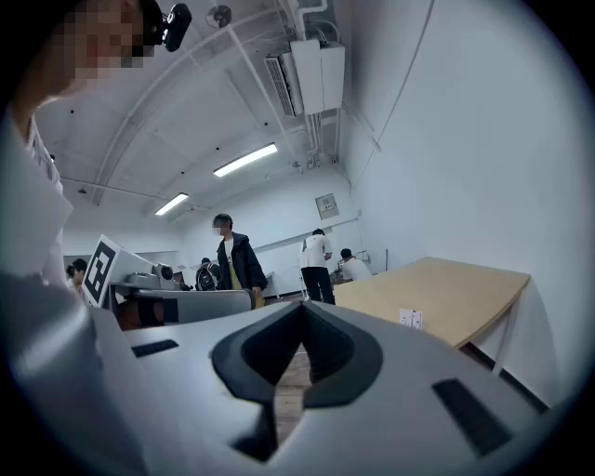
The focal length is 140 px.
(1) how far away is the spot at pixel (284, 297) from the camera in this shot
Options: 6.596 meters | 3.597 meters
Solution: 3.597 meters
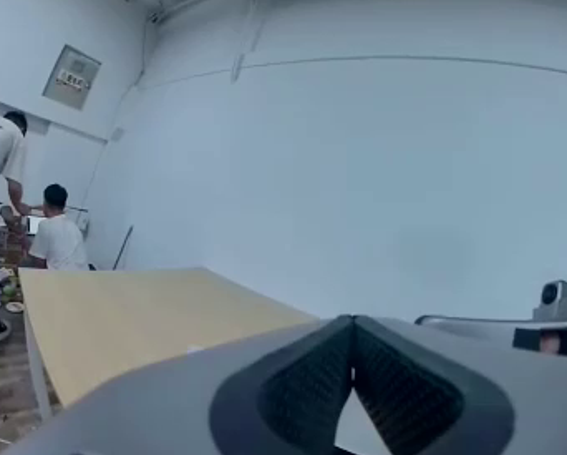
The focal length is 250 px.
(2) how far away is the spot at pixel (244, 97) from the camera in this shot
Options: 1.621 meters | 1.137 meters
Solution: 1.621 meters
